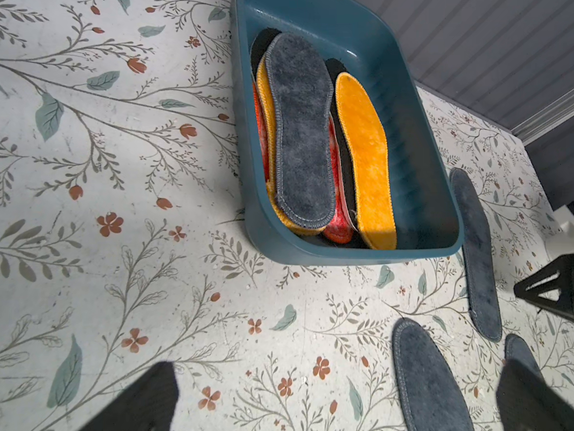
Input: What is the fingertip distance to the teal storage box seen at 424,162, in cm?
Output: 33.9
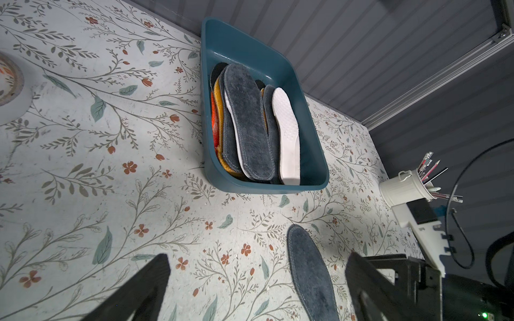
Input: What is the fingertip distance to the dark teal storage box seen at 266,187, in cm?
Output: 15.7
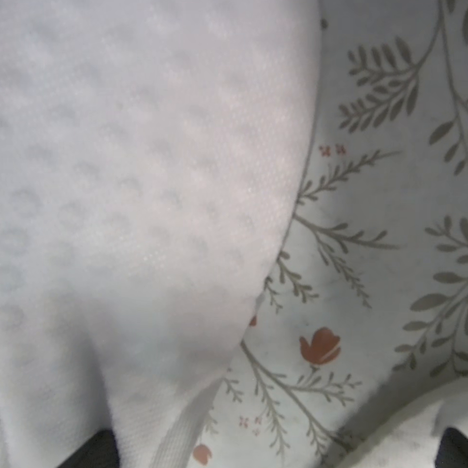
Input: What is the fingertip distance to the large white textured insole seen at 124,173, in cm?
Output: 8.0
